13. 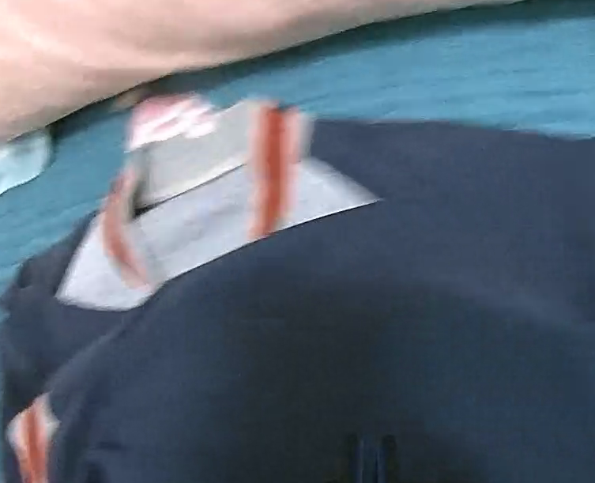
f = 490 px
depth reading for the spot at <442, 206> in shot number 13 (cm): 23.7
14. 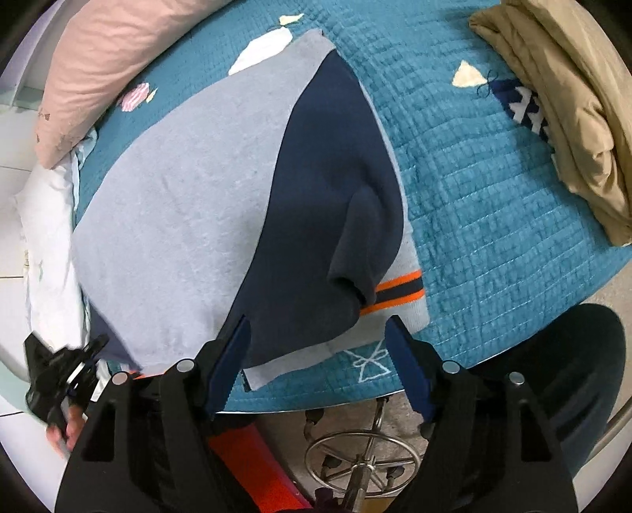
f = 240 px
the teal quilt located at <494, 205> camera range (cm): 13.2
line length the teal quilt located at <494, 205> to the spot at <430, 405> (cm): 14.0
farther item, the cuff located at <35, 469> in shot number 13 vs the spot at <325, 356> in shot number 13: cuff located at <35, 469> in shot number 13
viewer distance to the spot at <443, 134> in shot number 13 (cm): 25.3
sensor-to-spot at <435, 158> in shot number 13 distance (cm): 25.0
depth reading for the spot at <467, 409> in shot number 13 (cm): 18.1
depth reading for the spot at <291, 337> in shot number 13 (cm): 22.5
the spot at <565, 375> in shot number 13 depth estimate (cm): 17.3
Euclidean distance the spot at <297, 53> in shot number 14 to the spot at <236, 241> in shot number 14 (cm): 18.7
